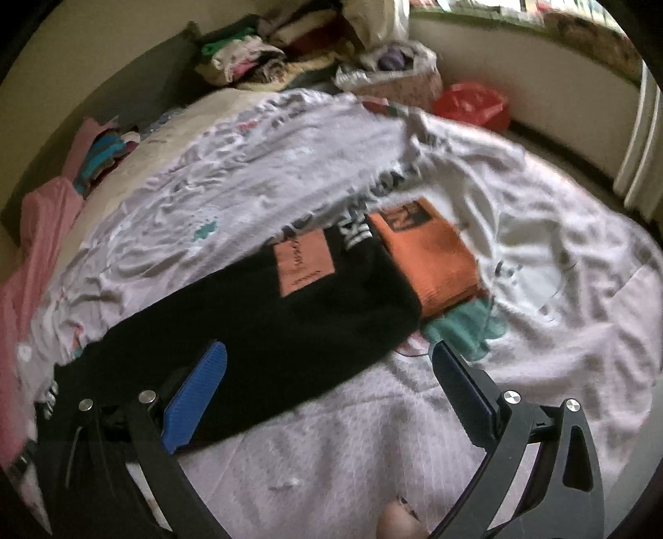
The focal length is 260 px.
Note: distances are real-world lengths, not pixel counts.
Pixel (x=120, y=188) and pixel (x=434, y=91) are 1.408 metres apart.
From where the picture was taken, pixel (x=322, y=451) is about 0.107 metres away.
Of pixel (x=343, y=336) and pixel (x=434, y=91), the more distant from the viewpoint is pixel (x=434, y=91).
Of pixel (x=511, y=155) and pixel (x=422, y=392), the one farther from the camera is pixel (x=511, y=155).
Straight-line distance, pixel (x=506, y=375) to pixel (x=343, y=336): 0.097 metres.
The estimated depth of pixel (x=120, y=188) from the camera is 0.621 metres.
